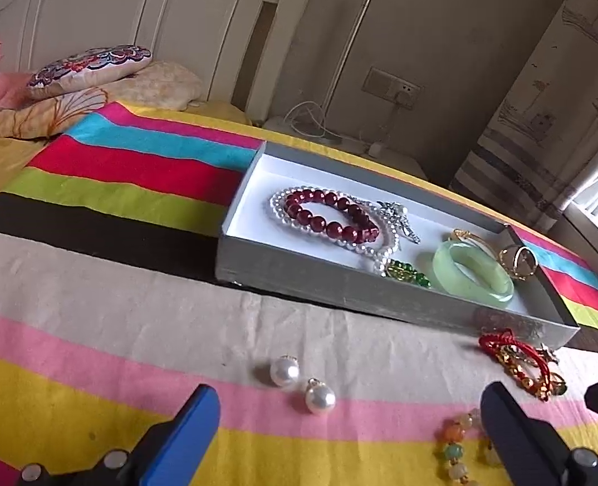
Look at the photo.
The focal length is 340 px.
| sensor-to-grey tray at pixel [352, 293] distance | 197mm |
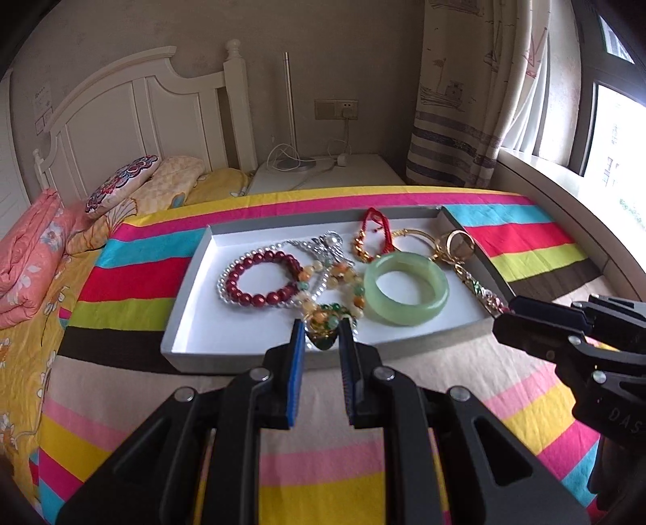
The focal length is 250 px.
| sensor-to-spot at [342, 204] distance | 354mm |
